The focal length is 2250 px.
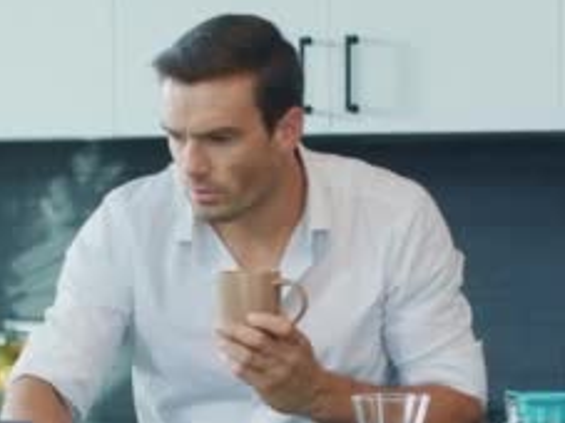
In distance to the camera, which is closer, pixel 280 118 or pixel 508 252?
pixel 280 118

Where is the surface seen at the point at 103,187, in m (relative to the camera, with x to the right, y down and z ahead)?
(-0.39, -0.05, 4.83)

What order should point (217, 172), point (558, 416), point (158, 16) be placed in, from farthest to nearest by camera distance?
point (158, 16) → point (217, 172) → point (558, 416)

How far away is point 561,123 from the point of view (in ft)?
13.6

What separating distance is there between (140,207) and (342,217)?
11.2 inches

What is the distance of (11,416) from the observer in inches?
116

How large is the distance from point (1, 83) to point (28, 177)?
437 mm

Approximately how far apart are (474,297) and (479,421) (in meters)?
1.62

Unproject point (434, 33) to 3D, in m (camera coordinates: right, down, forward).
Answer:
(0.28, -0.33, 4.22)

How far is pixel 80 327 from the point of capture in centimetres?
310

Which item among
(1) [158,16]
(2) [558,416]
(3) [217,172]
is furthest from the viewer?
(1) [158,16]

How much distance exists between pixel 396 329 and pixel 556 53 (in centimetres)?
120

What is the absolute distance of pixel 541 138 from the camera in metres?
4.52

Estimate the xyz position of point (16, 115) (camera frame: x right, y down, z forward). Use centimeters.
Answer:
(-53, -19, 449)

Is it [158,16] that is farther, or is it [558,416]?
[158,16]

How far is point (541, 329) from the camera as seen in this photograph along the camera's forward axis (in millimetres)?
4511

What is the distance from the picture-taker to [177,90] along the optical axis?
9.43 ft

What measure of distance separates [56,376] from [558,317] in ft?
5.65

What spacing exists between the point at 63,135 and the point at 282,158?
1.47 meters

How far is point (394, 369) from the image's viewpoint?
3.21 metres

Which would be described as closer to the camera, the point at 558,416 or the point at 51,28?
the point at 558,416

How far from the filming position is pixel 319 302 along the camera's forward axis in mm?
3111

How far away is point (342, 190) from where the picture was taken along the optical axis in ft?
10.4
